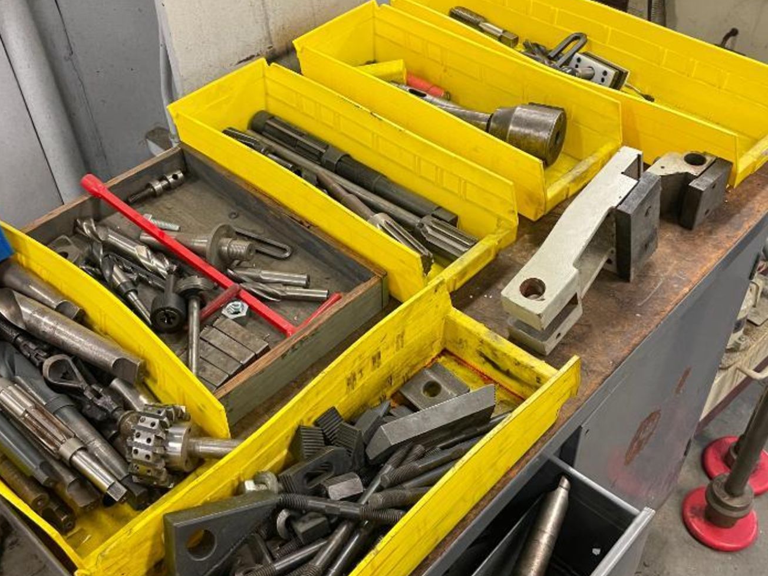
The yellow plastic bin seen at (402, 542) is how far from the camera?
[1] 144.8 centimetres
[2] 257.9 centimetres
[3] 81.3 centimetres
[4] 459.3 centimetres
[3] 81.3 centimetres
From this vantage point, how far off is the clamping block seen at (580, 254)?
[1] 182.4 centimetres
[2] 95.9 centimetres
[2] 95.9 centimetres
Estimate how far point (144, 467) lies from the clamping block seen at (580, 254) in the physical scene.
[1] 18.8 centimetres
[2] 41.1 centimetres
[2] 41.1 centimetres
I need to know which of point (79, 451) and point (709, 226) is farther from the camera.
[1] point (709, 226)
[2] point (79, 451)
[1] point (709, 226)
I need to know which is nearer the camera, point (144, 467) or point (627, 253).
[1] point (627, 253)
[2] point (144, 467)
[2] point (144, 467)
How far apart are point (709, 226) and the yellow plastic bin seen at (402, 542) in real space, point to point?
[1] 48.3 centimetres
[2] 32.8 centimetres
[1] 48.3 centimetres
